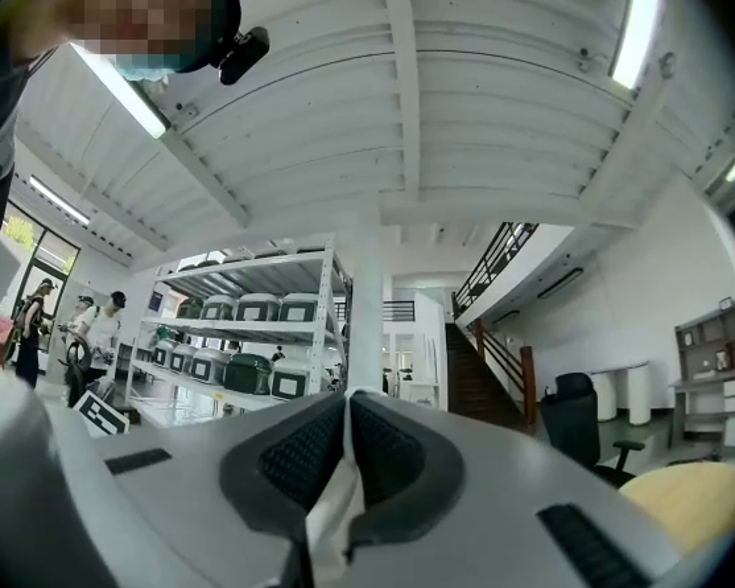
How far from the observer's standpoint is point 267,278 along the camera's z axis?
1436 mm

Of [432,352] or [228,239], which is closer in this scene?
[228,239]

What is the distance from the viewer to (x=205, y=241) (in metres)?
2.283

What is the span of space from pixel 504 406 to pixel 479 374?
44.28 inches

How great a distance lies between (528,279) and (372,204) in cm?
299.2

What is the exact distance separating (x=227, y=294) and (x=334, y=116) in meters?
1.861

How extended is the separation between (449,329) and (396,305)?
226.5 centimetres

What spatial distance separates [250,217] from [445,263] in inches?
303.73

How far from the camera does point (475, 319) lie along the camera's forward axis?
532.3 cm

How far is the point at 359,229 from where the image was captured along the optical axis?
177.4 centimetres

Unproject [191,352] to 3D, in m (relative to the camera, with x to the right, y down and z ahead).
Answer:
(-1.383, 0.458, 1.208)

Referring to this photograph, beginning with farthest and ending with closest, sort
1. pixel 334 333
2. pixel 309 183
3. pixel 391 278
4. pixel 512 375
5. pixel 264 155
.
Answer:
pixel 391 278
pixel 512 375
pixel 309 183
pixel 264 155
pixel 334 333

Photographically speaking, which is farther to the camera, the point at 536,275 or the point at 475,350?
the point at 475,350

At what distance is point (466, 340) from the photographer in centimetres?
591.1

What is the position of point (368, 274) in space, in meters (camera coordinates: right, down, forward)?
(0.011, -0.157, 1.575)

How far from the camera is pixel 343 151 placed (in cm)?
149.6

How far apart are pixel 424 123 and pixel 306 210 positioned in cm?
140.8

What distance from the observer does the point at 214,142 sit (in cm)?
122.4

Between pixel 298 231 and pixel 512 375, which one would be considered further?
pixel 512 375

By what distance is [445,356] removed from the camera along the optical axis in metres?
3.098

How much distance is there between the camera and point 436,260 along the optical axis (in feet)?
27.321

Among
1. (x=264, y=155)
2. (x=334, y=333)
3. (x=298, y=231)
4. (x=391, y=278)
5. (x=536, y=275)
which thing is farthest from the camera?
(x=391, y=278)

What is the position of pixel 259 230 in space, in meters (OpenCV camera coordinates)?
(-1.250, -0.750, 2.080)
